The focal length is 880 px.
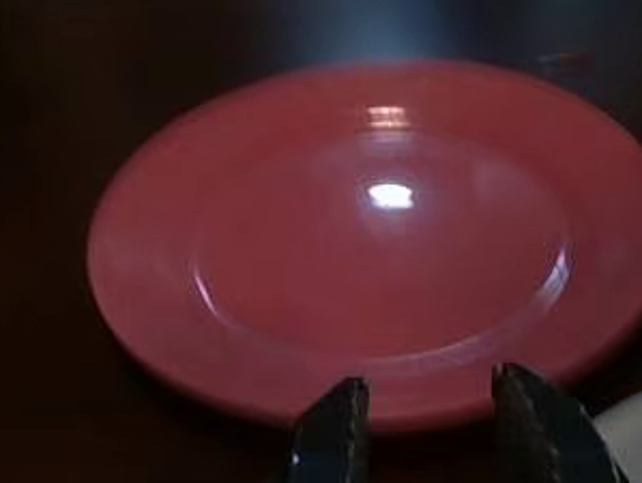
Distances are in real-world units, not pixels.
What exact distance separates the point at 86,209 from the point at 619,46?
0.269m

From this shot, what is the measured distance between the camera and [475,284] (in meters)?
0.309

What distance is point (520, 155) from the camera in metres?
0.362

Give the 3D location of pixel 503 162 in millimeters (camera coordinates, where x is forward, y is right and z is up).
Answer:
(362, 75, 33)

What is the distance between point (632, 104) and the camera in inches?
15.48

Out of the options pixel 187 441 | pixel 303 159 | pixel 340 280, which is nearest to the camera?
pixel 187 441

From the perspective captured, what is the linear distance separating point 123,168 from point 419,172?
0.442 ft

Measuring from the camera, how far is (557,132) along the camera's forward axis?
1.186 ft

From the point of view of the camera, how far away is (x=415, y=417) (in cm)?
24.7

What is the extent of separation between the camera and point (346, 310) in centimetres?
30.6

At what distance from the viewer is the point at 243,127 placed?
1.279 feet

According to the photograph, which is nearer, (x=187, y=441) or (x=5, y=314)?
(x=187, y=441)

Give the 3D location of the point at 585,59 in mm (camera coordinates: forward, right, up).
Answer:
(431, 129, 89)

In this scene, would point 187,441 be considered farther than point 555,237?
No

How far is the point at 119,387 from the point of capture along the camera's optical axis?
0.293 metres

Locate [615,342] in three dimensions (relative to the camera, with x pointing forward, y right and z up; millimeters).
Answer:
(260, 88, -30)

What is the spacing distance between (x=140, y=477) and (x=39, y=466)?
3.4cm

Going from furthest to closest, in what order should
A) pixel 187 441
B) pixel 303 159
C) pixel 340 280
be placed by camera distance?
1. pixel 303 159
2. pixel 340 280
3. pixel 187 441

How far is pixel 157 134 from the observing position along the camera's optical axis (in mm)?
383

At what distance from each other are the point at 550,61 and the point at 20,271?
26.4 centimetres

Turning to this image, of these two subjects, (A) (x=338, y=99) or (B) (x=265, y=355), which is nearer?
(B) (x=265, y=355)

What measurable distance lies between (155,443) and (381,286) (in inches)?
3.78

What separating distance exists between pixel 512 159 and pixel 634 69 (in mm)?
102
